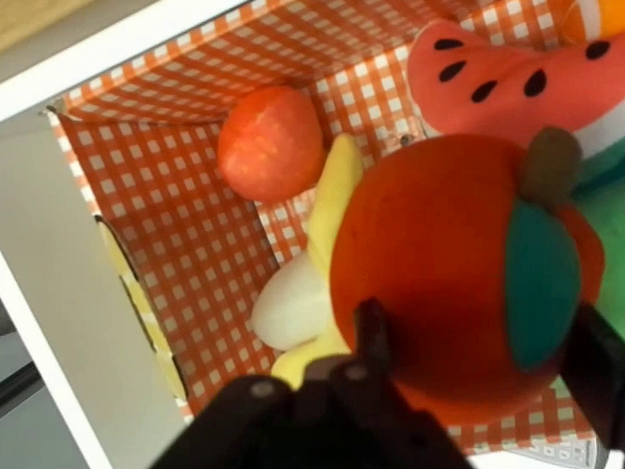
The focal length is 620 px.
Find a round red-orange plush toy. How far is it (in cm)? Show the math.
Location: (271, 157)
Opposite edges: (263, 88), (276, 201)
Size in the image = √((276 − 263)² + (201 − 88)²) = 114 px
Actual size ≈ 5.2 cm
Distance = focal length × actual size ÷ size in the image = 620 × 5.2 ÷ 114 = 28.3 cm
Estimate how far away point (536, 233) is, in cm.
14.9
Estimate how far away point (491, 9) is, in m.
0.273
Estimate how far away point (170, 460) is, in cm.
9.8
